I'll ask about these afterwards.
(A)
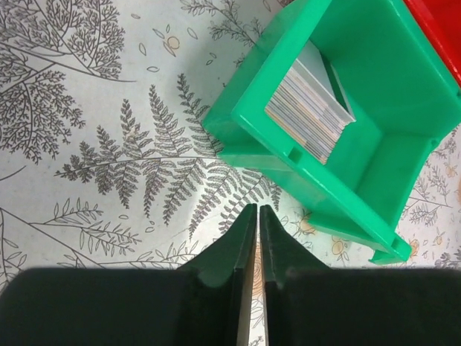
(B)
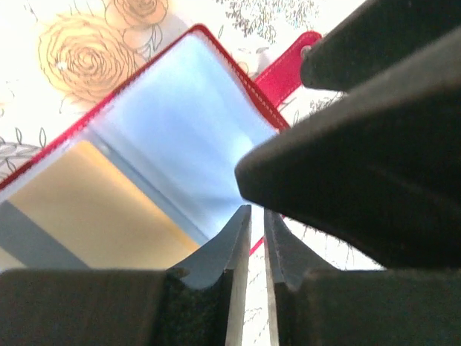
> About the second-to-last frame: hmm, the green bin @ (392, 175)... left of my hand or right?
right
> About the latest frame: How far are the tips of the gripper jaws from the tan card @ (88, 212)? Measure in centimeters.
7.2
